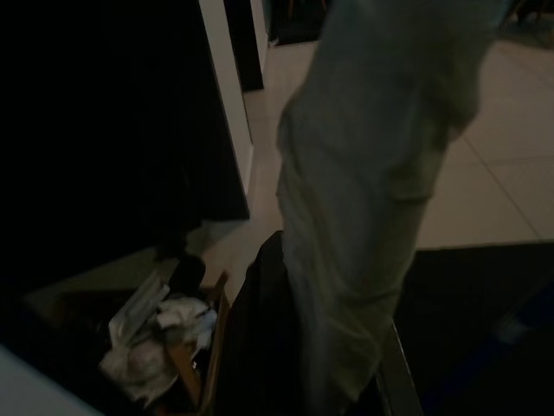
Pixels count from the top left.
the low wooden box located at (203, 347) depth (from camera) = 739 mm
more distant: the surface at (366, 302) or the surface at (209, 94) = The surface at (209, 94)
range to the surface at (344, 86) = 48 mm
